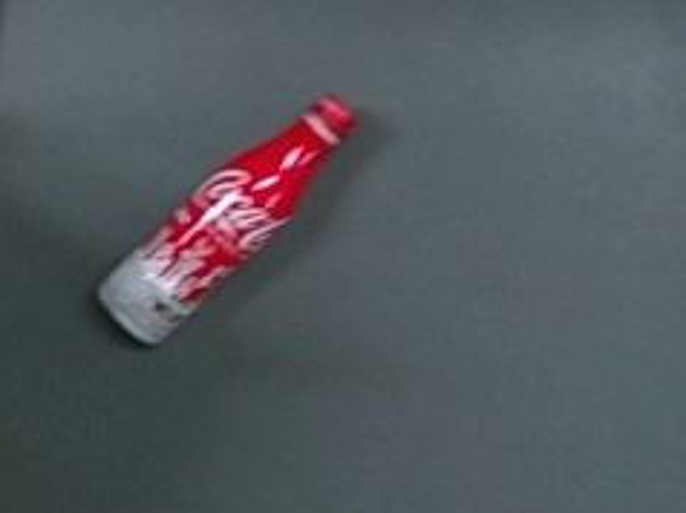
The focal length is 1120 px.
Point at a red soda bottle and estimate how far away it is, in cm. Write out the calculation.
Position in the image: (243, 200)
Edge pixels: (122, 324), (342, 104)
Size in the image = sqrt((342 - 122)^2 + (324 - 104)^2) = 311 px
Real size: about 19.3 cm
Depth = focal length * real size / size in the image = 1120 * 19.3 / 311 = 69.5 cm
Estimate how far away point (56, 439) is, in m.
0.73
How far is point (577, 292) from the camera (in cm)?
71.5
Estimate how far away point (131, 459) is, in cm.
72.4
